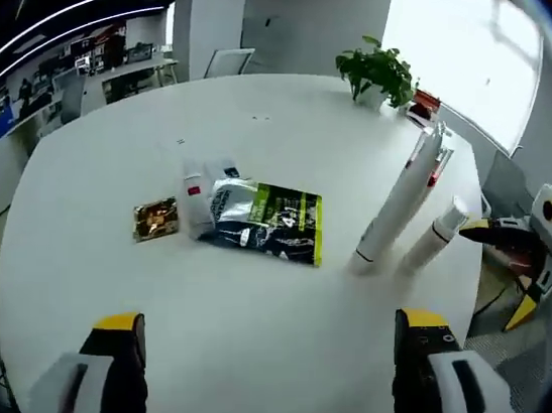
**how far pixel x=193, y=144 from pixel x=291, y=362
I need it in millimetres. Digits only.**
398

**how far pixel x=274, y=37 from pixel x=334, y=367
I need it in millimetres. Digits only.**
3491

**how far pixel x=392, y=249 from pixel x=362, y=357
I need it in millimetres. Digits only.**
160

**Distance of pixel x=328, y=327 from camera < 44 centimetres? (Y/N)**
Y.

